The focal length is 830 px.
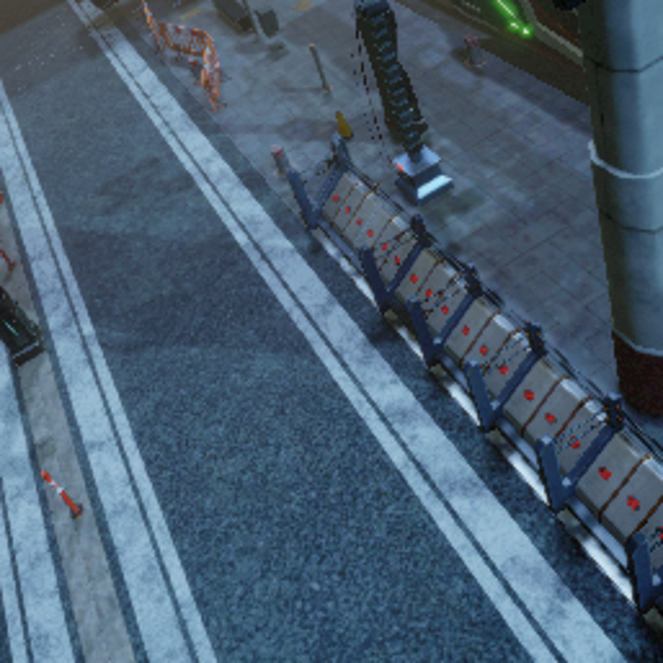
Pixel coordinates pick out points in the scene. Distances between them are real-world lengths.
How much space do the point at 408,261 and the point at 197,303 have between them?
3.66 metres

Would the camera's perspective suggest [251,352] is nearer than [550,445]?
No

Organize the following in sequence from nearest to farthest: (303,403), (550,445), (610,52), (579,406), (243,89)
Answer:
(610,52)
(550,445)
(579,406)
(303,403)
(243,89)

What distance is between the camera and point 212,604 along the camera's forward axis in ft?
33.4

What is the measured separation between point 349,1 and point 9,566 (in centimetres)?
1372

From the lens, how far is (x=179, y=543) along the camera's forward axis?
10788mm

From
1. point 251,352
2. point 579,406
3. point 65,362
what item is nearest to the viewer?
point 579,406

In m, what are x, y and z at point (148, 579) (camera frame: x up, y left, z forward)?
(-2.86, 2.27, 10.61)

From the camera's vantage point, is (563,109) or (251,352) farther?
(563,109)

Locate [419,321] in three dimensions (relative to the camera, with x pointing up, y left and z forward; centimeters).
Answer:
(22, -104, 1068)

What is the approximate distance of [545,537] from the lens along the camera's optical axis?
9.69m

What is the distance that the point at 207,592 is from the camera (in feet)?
33.8

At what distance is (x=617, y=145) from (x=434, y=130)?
294 inches

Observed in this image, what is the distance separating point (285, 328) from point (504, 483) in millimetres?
3903

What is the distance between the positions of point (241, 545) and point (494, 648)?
9.96 ft

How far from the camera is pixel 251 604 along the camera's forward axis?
10075mm

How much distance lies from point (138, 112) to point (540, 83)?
877 centimetres

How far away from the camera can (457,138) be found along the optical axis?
14185 millimetres

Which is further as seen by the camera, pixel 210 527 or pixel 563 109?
pixel 563 109

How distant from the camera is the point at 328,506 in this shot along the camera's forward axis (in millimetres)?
10559

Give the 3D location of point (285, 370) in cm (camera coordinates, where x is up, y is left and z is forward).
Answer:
(-45, 71, 1203)

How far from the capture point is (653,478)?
29.5 feet

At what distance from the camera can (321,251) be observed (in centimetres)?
1334
